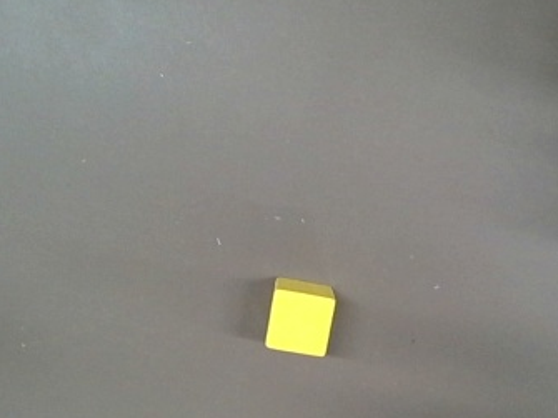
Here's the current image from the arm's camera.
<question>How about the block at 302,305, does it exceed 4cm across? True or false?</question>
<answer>true</answer>
